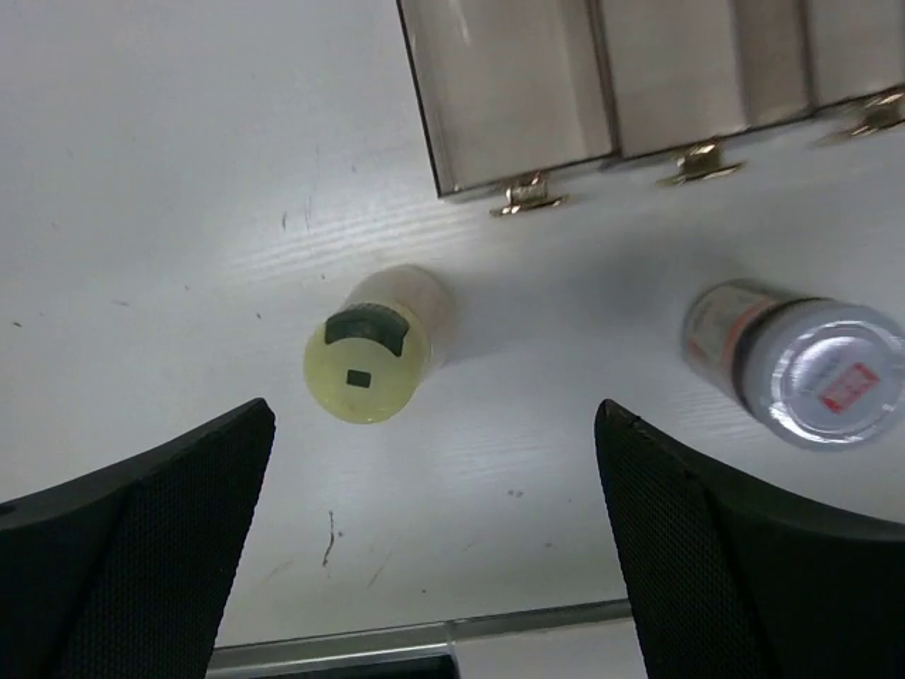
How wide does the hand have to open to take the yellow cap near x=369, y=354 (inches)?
1.9 inches
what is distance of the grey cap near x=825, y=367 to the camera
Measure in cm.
21.7 centimetres
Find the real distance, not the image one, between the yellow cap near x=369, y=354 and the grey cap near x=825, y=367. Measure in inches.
7.1 inches
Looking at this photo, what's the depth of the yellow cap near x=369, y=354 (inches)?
8.6 inches
